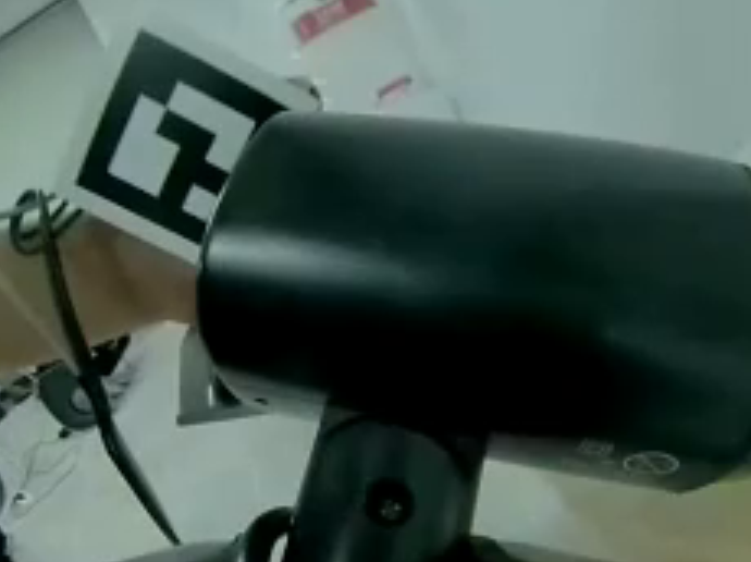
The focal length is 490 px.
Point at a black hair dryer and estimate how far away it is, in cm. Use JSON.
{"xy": [517, 298], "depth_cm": 8.7}
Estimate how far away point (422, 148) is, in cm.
9.8
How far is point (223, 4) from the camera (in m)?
3.365
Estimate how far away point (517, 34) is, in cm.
75.3
